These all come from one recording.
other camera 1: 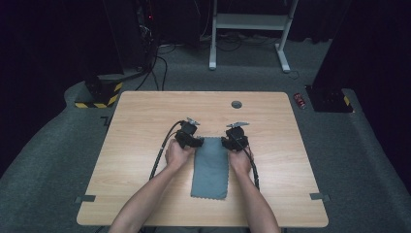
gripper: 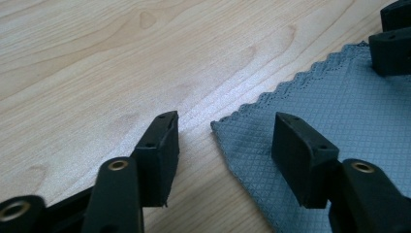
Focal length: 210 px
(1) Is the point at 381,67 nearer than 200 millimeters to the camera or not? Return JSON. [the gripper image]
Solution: {"value": true}
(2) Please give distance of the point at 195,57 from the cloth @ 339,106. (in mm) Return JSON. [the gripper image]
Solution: {"value_mm": 89}
